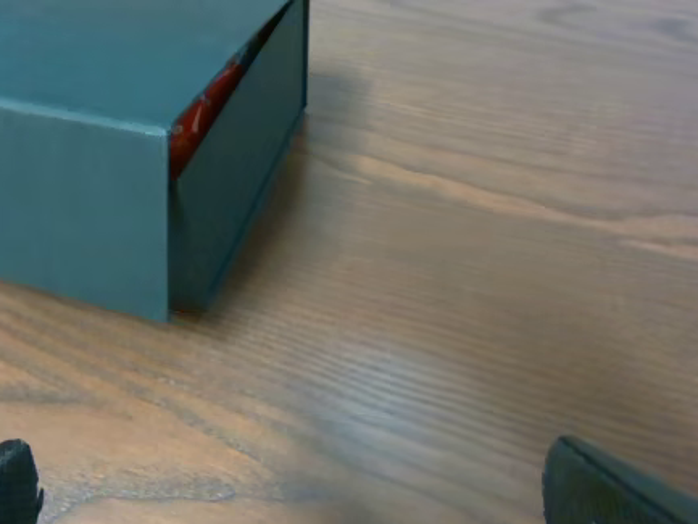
**What does the arm have to do, in the gripper's frame, to bring its fingertips to the container near (13,145)?**
100mm left, 39mm up and 124mm forward in the gripper frame.

